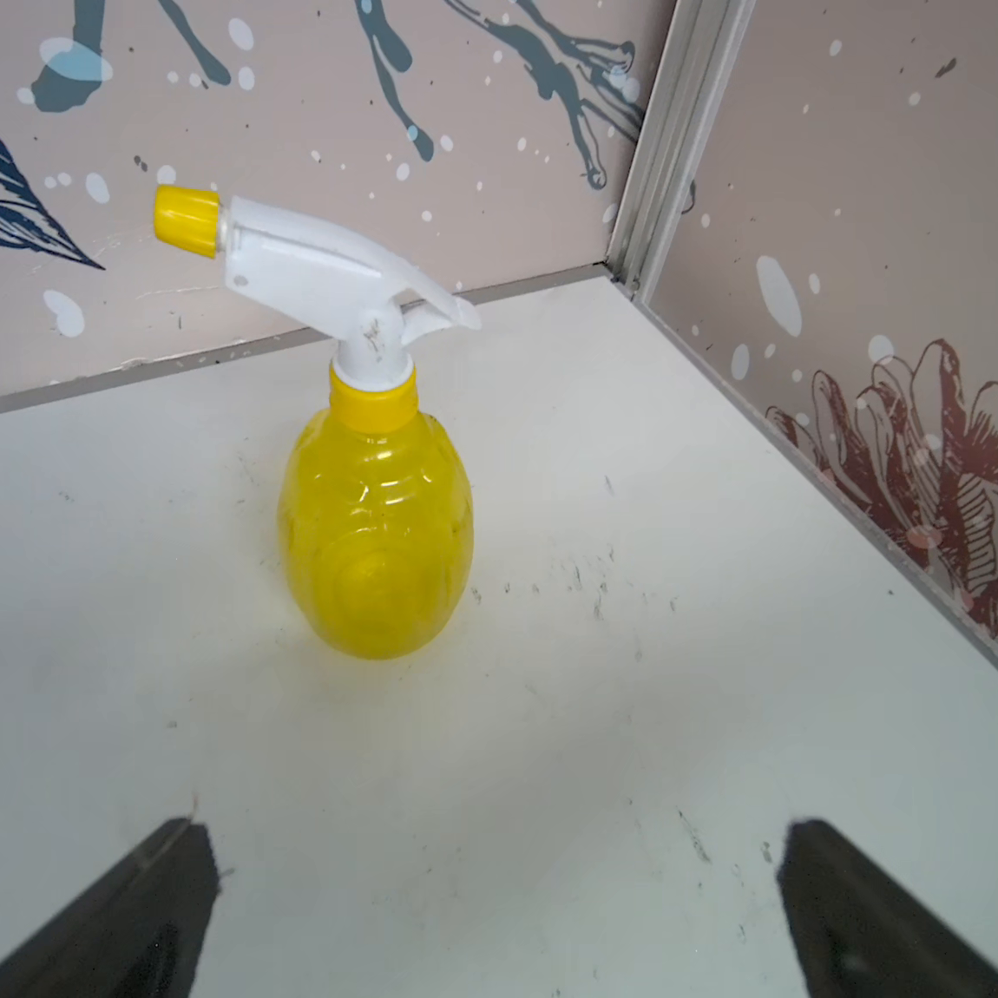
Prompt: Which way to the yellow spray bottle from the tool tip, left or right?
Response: Left.

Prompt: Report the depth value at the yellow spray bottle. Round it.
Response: Approximately 22cm.

